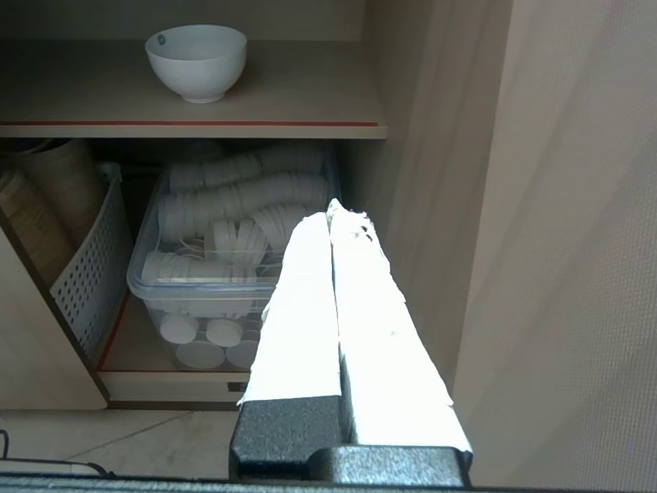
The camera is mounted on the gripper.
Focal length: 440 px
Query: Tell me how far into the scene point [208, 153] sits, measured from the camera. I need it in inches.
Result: approximately 30.6 in
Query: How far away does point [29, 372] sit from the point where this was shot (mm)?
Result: approximately 599 mm
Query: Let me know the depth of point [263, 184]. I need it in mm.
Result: approximately 725 mm
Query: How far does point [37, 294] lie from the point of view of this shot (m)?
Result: approximately 0.480 m
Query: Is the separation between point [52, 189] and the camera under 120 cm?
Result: yes
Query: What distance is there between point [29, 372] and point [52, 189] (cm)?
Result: approximately 27.5 cm
